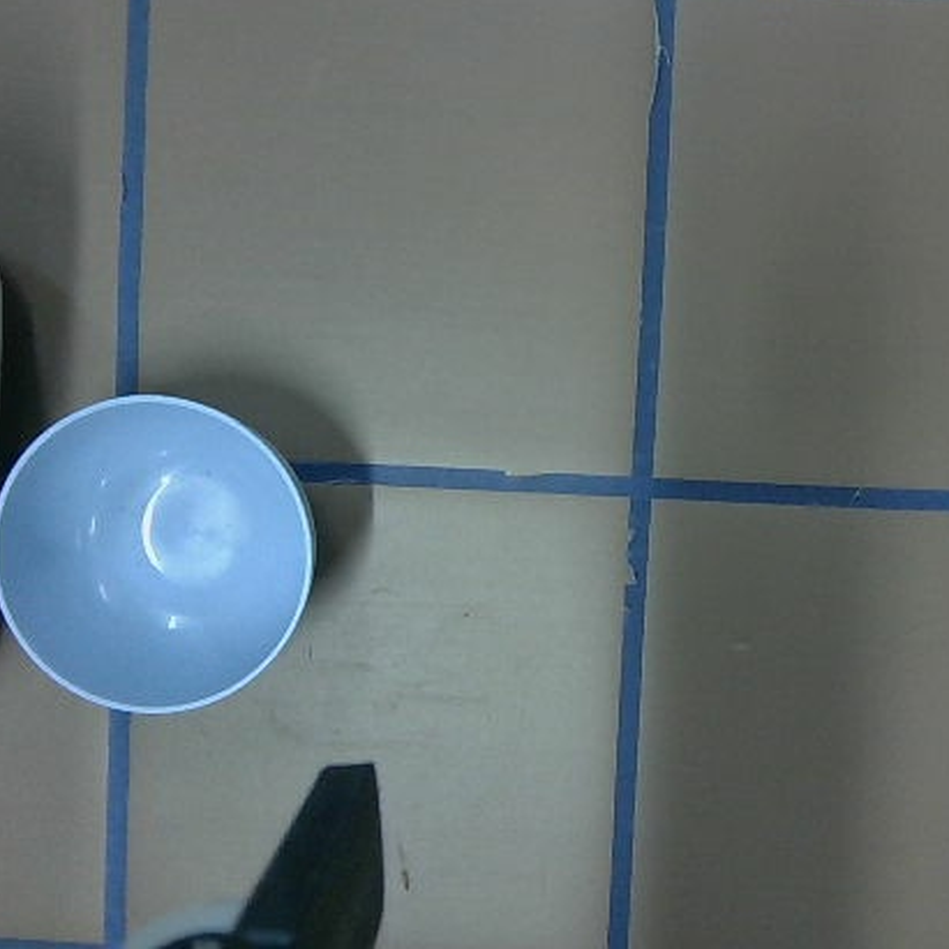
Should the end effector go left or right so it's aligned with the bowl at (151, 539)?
Left
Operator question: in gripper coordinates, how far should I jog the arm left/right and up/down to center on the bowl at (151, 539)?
0.233 meters left and 0.047 meters down
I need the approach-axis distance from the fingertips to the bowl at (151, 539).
0.338 meters
